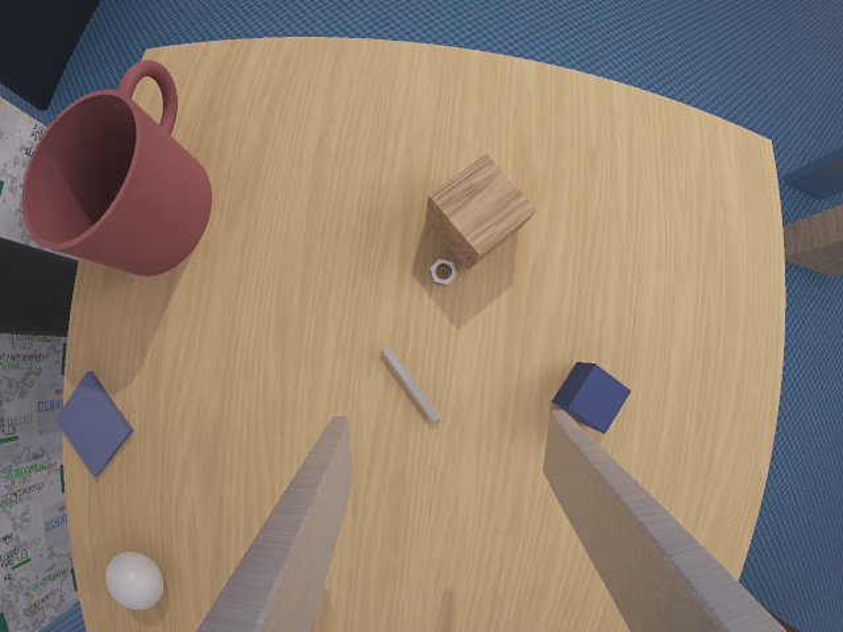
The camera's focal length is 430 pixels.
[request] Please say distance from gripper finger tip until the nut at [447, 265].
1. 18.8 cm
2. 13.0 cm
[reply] 2
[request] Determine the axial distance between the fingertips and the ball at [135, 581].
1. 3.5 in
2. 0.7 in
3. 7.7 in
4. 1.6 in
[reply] 4
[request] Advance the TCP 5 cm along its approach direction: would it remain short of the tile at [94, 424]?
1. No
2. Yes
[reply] 2
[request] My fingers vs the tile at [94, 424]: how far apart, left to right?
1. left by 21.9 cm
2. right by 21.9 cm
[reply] 1
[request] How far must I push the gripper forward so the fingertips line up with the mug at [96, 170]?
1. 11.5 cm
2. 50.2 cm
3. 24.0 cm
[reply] 1
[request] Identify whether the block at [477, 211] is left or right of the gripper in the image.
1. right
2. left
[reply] 1
